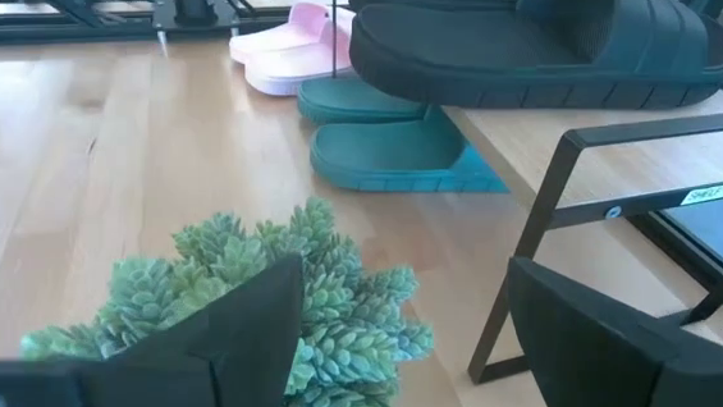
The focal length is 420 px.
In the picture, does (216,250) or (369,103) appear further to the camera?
(369,103)

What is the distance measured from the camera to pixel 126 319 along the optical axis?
14.3 centimetres

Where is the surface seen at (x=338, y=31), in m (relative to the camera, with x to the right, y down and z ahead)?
(-0.032, -0.242, 0.589)

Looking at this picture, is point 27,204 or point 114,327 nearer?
point 114,327

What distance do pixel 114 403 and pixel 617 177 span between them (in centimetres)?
21.1

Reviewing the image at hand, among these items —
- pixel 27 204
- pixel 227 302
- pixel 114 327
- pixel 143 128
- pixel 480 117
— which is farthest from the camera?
pixel 143 128

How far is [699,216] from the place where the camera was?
1.284 ft

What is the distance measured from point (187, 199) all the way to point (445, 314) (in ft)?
0.833

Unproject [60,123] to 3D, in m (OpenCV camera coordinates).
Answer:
(-0.335, -0.089, 0.468)

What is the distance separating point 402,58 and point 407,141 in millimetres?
216

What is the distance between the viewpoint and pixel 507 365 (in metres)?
0.281

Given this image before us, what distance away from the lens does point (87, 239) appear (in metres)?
0.342

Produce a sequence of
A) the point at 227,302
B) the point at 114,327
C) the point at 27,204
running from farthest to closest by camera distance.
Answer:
1. the point at 27,204
2. the point at 114,327
3. the point at 227,302

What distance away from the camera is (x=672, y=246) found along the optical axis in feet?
1.231

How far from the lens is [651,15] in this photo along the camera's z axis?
0.728ft

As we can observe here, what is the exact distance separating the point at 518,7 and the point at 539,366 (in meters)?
0.271

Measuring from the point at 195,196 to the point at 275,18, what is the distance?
0.459 m

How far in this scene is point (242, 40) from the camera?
60.7 centimetres

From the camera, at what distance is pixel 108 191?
1.275 ft

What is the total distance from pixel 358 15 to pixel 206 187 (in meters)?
0.234

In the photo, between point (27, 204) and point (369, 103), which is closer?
point (27, 204)

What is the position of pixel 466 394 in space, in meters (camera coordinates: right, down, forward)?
(0.069, 0.125, 0.266)

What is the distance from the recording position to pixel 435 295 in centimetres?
32.6
